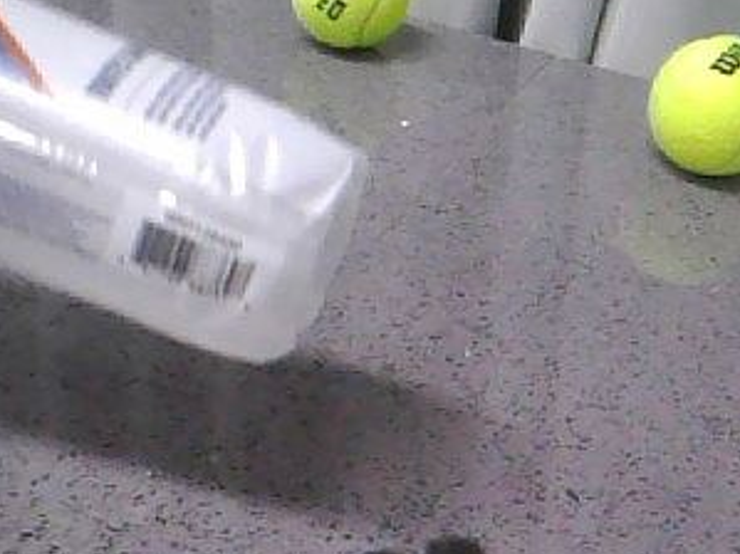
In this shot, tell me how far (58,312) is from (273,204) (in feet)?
0.57

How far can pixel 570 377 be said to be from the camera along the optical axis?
1.471ft

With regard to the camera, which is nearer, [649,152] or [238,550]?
[238,550]

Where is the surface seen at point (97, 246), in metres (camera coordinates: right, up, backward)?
(-0.068, 0.008, -0.310)

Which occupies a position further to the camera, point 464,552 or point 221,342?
point 221,342

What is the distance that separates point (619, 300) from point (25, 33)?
0.884 ft

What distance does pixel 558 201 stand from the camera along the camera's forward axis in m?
0.56

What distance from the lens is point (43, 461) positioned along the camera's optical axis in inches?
15.18

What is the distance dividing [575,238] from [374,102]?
0.15m

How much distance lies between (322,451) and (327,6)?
12.39 inches

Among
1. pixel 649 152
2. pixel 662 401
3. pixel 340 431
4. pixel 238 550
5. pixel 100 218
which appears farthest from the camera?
pixel 649 152

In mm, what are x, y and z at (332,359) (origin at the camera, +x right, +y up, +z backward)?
(-13, -30, -443)

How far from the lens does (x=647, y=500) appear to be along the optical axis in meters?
0.40

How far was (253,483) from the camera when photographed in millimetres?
385

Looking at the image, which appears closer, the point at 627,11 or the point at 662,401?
the point at 662,401

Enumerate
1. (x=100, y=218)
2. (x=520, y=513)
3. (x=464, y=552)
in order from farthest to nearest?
(x=520, y=513)
(x=100, y=218)
(x=464, y=552)

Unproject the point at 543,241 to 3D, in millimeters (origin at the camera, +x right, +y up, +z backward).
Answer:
(76, 16, -528)

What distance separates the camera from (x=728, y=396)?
447 millimetres

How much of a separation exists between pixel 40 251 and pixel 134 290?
0.084ft

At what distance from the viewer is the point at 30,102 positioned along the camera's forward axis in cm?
30.7

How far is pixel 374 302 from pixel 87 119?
190mm

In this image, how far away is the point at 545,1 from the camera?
2.291 feet

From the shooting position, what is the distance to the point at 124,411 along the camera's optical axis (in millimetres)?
408
